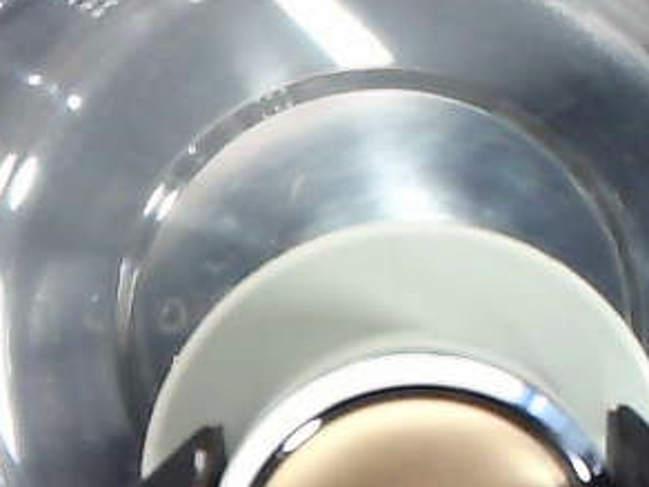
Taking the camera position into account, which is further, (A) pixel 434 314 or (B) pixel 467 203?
(B) pixel 467 203

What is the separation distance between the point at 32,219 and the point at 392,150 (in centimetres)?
8.8

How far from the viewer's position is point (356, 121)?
25.6 cm

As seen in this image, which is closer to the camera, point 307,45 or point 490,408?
point 490,408

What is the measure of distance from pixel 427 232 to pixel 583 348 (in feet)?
0.078

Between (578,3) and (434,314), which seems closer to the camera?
(434,314)

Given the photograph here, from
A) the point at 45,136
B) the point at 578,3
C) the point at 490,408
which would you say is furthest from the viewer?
the point at 578,3

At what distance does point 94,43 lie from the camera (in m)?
0.191

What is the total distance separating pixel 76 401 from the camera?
25.4 centimetres

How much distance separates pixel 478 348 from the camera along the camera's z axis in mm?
110

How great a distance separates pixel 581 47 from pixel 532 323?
0.480ft

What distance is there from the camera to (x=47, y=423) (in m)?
0.247

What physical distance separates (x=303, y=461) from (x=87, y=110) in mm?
125

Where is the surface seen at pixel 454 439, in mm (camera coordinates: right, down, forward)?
(13, 19, 99)

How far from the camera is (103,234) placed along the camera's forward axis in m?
0.252

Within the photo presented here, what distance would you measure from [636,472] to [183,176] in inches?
7.22

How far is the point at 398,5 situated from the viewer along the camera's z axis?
0.236 m

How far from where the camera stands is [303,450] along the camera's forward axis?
0.099 metres

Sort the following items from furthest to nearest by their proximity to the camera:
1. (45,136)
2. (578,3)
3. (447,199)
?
(447,199) → (578,3) → (45,136)

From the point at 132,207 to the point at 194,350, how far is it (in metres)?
0.124

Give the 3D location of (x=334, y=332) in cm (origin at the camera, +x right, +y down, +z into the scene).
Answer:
(0.1, 1.0, 11.5)

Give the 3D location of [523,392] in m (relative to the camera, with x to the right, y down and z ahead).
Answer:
(0.020, 0.015, 0.103)

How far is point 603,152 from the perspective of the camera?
0.842 ft
